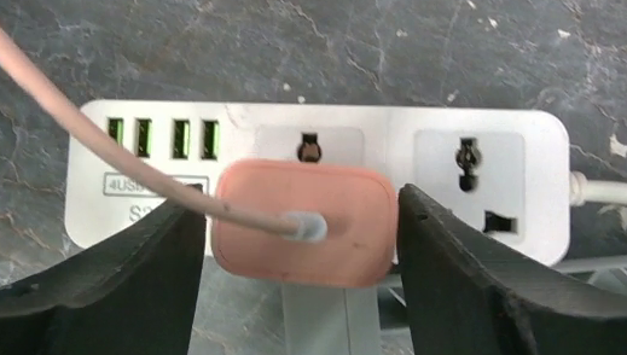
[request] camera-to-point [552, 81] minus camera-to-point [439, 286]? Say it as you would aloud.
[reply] nine centimetres
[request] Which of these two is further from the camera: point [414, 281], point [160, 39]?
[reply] point [160, 39]
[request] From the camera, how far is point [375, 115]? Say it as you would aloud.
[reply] sixteen centimetres
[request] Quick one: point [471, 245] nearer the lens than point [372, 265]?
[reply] yes
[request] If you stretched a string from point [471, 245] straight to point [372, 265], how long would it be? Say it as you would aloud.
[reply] four centimetres
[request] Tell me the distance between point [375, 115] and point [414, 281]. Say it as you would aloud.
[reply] six centimetres
